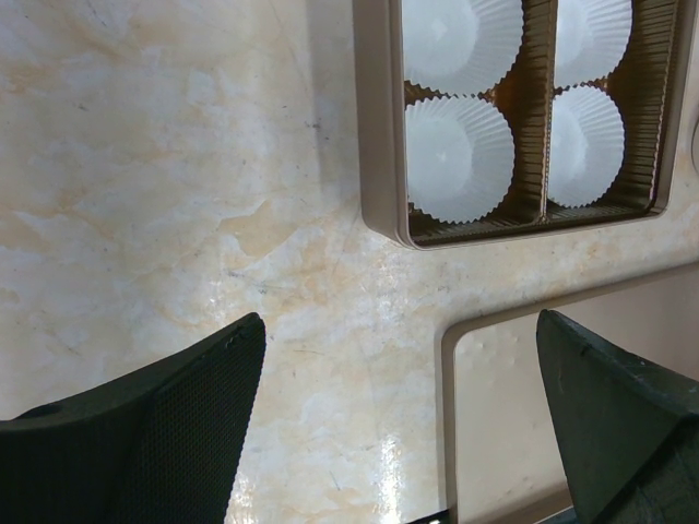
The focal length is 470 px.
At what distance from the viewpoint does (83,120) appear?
0.782ft

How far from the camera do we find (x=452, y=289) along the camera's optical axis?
328 mm

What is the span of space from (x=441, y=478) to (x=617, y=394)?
319 millimetres

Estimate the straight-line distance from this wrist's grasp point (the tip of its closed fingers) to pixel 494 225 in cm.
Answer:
15.0

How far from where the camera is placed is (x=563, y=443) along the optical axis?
12.0 centimetres

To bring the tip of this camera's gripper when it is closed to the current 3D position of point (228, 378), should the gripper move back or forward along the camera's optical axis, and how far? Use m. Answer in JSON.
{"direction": "back", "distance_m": 0.028}

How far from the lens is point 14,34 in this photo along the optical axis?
0.731 ft

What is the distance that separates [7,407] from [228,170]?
6.52 inches

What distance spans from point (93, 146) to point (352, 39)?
0.145 m

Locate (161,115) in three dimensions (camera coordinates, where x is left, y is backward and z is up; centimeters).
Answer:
(9.3, -24.7, 7.4)

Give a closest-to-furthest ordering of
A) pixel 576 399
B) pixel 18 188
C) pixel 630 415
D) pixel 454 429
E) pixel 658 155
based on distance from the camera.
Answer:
pixel 630 415
pixel 576 399
pixel 18 188
pixel 658 155
pixel 454 429

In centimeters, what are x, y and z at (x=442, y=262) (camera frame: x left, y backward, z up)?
(-6.5, -32.0, 0.0)

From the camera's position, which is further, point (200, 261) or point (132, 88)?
point (200, 261)

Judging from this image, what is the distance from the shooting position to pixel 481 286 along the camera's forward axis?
0.336m

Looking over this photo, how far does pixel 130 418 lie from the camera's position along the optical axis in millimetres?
79

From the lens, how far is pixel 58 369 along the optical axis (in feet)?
0.862

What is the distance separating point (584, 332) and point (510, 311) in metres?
0.241

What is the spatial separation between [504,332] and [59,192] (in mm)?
292

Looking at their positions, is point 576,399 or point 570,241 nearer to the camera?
point 576,399

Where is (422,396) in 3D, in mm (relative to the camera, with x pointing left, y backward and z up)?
(-54, -343, -99)

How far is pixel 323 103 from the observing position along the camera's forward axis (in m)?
0.270

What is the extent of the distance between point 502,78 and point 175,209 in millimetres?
204

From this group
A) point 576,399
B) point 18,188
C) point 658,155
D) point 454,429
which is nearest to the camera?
point 576,399

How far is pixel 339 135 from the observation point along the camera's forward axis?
10.90 inches

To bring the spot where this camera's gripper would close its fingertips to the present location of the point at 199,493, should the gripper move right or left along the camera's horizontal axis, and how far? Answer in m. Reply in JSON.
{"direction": "left", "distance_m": 0.048}

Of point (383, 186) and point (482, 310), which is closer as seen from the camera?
point (383, 186)

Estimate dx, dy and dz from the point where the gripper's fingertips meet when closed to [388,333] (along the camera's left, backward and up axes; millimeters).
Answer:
(-11, -172, -29)
